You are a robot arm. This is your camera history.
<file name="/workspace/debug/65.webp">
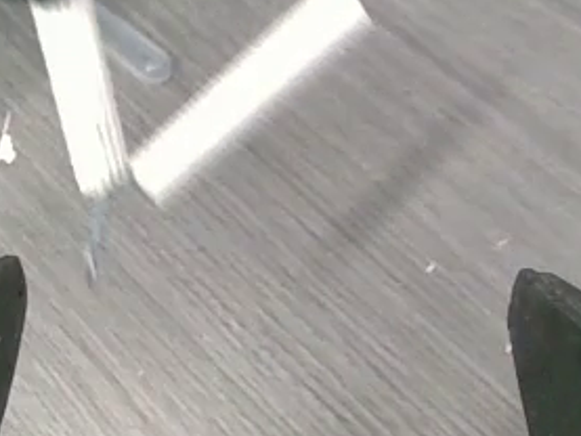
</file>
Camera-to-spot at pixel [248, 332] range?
29.9 centimetres
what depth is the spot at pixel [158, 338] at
30.7 centimetres
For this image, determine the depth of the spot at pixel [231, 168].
31.6 centimetres
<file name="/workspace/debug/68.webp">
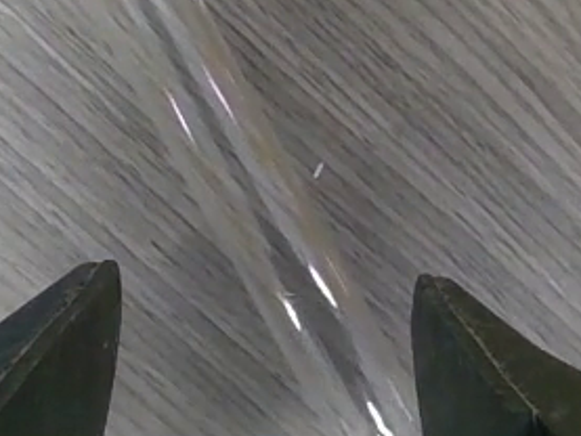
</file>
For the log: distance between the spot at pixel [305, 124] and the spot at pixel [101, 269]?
5.0 centimetres
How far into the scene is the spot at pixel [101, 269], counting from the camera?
14.3 centimetres
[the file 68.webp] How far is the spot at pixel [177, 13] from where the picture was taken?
16.6 centimetres
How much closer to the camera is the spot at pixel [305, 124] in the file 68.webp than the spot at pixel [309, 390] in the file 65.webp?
11.8 centimetres
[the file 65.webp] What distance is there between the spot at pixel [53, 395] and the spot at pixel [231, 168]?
9.9 centimetres
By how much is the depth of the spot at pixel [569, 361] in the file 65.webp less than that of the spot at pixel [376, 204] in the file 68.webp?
5.4 centimetres
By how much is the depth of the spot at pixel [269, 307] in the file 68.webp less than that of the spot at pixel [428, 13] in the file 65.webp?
13.6 centimetres
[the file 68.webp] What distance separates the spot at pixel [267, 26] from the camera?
16.8 centimetres
